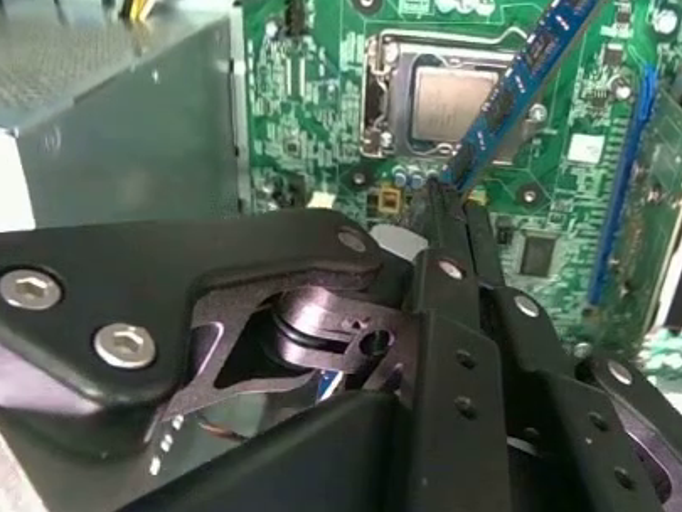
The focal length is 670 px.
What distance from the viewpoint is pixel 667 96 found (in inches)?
8.98

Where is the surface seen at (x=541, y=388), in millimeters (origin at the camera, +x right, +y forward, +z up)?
(31, 102, -21)

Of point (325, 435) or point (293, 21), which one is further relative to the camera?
point (293, 21)

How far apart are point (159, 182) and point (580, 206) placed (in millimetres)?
174

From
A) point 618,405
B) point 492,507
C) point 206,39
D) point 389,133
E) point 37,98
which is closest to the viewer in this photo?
point 492,507

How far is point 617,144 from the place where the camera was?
0.881 feet

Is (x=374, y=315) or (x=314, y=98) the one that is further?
(x=314, y=98)

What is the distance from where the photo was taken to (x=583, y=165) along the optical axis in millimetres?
276

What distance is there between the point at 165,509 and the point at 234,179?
0.26 m

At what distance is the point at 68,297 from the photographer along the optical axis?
0.08 metres

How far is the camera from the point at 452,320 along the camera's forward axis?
0.338 ft

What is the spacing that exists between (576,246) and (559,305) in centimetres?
3.2

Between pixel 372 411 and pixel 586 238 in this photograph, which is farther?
pixel 586 238

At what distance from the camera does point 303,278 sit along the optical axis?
111 millimetres

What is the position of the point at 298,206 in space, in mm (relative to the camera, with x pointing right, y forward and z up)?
(-19, 306, 22)

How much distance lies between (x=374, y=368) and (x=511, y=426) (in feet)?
0.08

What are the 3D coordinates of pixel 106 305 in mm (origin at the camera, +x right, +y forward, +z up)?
(-27, 81, -6)

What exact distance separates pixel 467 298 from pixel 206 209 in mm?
179

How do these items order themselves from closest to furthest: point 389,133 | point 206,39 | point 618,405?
point 618,405
point 206,39
point 389,133

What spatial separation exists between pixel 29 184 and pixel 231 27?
0.493ft

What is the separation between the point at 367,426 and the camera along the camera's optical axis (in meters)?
0.09

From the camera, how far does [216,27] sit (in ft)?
0.89

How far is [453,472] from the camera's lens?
7.2 centimetres
